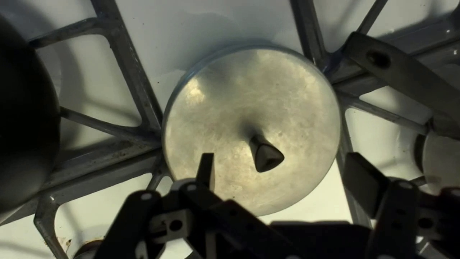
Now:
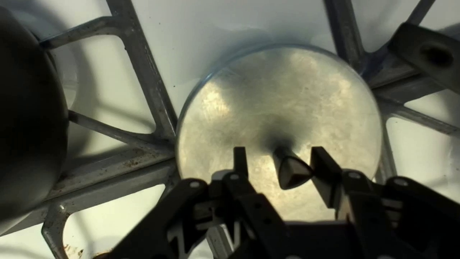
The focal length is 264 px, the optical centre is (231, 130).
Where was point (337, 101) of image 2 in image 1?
[303, 95]
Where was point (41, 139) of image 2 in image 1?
[39, 133]
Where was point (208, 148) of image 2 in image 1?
[193, 138]
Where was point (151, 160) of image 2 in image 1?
[138, 151]
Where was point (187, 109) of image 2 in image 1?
[172, 105]
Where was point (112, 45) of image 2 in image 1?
[96, 43]
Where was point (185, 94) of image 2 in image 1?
[169, 90]
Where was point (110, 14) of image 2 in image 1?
[95, 15]
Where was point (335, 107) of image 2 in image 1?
[301, 100]
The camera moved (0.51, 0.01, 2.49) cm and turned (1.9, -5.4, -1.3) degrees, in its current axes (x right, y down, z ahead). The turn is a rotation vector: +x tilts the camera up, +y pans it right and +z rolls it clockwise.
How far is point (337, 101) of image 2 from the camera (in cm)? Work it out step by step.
Same point in image 1: (303, 95)
Lens distortion: small
Corrected for the turn = (303, 95) rotated by (-1.9, 5.4, 1.3) degrees = (331, 105)
Disparity in x = 331 − 337 = -6 px, too small to triangulate
Depth ≈ 18.2 cm
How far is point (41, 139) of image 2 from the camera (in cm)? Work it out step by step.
Same point in image 1: (39, 133)
Lens distortion: small
Corrected for the turn = (39, 133) rotated by (-1.9, 5.4, 1.3) degrees = (74, 137)
Disparity in x = 74 − 41 = 33 px
Pixels from centre = 74 − 231 = -157 px
Depth = (focal length × move right − pixels from centre × move ahead) / disparity = (264 × 0.51 − (-157) × 2.49) / 33 = (134.64 − (-390.93)) / 33 = 525.57 / 33 = 15.9 cm
